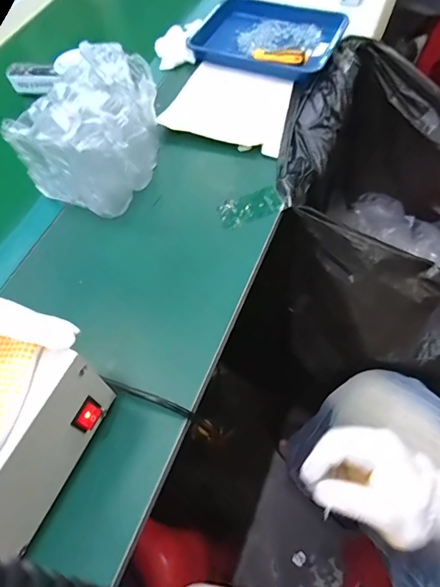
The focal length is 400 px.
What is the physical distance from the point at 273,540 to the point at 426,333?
0.657 meters

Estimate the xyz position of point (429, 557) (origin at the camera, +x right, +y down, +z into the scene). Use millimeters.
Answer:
(219, 276, 416)

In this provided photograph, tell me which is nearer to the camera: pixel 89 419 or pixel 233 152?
pixel 89 419

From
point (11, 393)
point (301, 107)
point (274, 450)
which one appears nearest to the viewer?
point (11, 393)

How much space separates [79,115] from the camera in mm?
425

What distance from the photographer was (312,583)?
2.837 ft

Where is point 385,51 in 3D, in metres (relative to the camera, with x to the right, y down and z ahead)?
(0.247, -0.362, 0.619)

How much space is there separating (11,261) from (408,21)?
1.508 m

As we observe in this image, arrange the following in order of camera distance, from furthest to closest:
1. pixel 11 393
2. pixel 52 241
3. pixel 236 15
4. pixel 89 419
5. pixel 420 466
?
pixel 236 15 → pixel 52 241 → pixel 420 466 → pixel 89 419 → pixel 11 393

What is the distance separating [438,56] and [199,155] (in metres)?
1.373

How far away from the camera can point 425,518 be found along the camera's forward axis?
0.345 meters

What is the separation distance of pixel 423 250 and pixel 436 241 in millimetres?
37

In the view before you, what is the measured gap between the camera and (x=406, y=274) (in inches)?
20.96

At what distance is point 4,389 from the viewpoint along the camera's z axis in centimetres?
26.5

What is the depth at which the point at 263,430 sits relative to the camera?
3.245 ft

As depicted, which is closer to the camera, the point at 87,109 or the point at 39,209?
the point at 87,109

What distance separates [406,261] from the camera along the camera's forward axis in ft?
1.710

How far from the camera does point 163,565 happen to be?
0.519 meters

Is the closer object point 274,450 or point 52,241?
point 52,241

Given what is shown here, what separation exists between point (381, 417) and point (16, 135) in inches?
20.33

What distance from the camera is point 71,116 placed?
42.6cm

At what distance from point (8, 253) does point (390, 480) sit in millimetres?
476

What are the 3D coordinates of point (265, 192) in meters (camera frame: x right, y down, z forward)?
(0.054, -0.122, 0.489)
